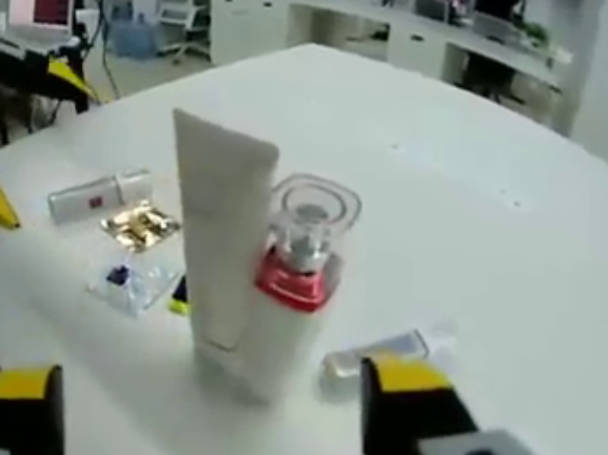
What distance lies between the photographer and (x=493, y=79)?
2541 millimetres

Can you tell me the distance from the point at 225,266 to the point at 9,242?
29.2 cm

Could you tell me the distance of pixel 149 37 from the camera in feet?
9.426

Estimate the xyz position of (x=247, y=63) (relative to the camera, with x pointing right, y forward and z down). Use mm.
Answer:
(-127, 855, -411)

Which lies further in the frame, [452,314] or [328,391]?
[452,314]

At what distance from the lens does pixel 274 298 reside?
0.173m

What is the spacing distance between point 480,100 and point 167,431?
104.8 cm

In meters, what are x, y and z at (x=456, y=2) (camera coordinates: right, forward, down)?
(1.941, 3.443, -2.478)

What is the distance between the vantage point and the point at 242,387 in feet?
0.818

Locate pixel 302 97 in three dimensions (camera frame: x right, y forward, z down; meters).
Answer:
(0.004, 0.703, -0.257)

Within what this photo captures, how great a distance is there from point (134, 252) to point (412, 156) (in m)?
0.441

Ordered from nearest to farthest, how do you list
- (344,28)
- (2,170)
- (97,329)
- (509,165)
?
1. (97,329)
2. (2,170)
3. (509,165)
4. (344,28)

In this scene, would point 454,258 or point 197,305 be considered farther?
point 454,258

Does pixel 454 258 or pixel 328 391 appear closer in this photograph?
pixel 328 391

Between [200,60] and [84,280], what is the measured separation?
3.309 m

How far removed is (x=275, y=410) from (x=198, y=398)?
0.056 metres

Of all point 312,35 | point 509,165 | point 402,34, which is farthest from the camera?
point 312,35

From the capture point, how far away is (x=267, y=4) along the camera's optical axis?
2.396 meters

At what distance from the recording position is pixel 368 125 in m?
0.639

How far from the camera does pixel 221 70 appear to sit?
2.605 feet

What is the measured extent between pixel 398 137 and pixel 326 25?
8.951 ft

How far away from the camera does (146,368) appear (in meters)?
0.245

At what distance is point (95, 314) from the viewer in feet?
0.882
